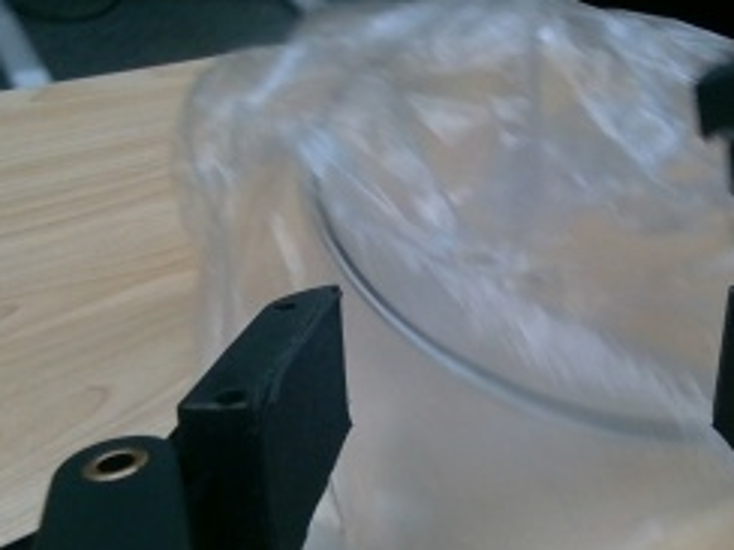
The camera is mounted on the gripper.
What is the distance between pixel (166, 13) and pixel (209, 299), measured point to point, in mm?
Roughly 1716 mm.
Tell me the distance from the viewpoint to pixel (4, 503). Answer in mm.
Roughly 263 mm.
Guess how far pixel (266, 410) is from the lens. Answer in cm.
Roughly 7.3 cm.
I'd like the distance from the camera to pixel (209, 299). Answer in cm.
Roughly 33.8 cm.
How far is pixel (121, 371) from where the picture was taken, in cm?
Roughly 30.7 cm.
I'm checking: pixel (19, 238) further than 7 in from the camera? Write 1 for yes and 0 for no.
1
